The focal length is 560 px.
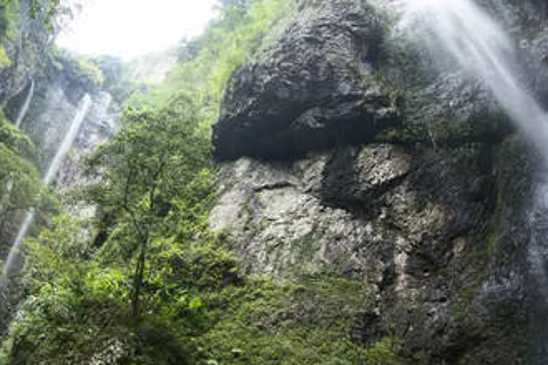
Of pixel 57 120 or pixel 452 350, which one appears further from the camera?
pixel 57 120

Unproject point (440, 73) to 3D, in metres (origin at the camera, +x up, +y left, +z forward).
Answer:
(3.22, -4.92, 16.31)

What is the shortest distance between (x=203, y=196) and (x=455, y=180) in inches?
286

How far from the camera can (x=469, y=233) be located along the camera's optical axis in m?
13.3

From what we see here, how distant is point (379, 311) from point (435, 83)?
279 inches

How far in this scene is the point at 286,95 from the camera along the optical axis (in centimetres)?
1682

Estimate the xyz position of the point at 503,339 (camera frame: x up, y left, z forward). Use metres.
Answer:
(-3.06, -4.52, 11.23)

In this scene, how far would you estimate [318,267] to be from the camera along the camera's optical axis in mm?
13789

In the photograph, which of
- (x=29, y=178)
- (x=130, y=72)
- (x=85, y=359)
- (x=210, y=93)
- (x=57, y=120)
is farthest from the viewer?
(x=130, y=72)

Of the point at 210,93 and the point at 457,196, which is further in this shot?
the point at 210,93

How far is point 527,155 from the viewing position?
42.8ft

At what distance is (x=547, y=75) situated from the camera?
44.5 ft

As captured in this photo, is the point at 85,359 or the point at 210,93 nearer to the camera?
the point at 85,359

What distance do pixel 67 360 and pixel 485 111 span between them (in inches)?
447

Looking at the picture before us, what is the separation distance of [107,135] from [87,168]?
26.5 m

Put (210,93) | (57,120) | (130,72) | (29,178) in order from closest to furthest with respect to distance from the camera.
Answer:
(29,178) < (210,93) < (57,120) < (130,72)

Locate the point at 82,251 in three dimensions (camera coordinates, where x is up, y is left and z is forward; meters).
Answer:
(-1.56, 4.39, 13.08)

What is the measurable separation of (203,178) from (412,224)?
19.4 ft

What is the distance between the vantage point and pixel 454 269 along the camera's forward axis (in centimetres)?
1291

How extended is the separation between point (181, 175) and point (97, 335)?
3.67 meters

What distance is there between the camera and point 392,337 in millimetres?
12342

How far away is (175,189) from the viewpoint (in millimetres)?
12492

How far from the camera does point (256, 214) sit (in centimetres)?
1554
